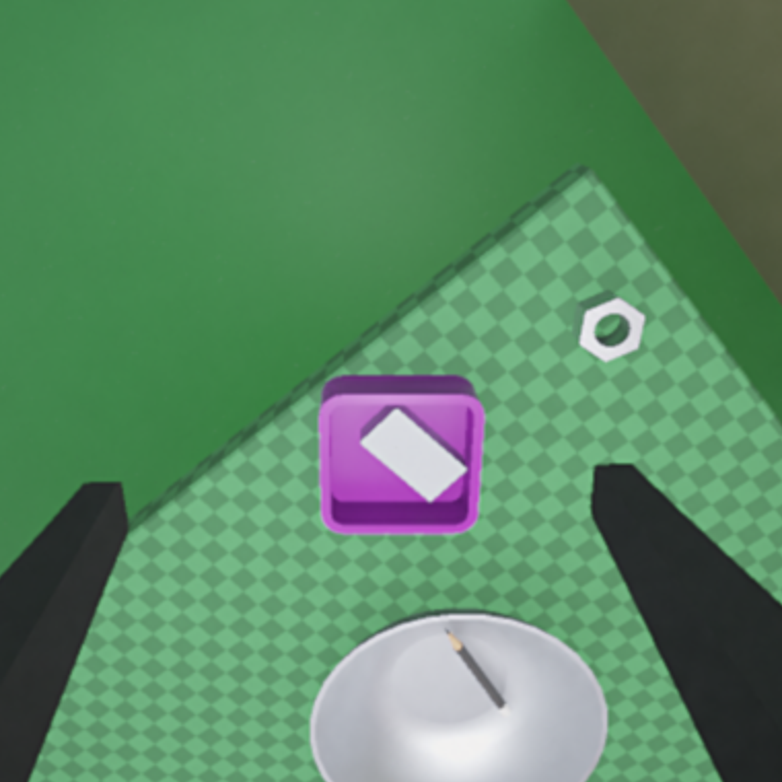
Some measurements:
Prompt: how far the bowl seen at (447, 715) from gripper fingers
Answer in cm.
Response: Around 43.2 cm.

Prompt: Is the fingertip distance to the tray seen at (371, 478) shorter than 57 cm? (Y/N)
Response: Y.

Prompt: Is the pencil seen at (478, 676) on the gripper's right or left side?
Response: Right.

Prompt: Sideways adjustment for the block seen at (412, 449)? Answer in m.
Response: 0.038 m to the right.

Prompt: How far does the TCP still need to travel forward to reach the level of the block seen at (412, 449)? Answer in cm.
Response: Around 22.7 cm.

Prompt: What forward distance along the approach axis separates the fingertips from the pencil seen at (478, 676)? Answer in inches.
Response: Around 9.0 in.

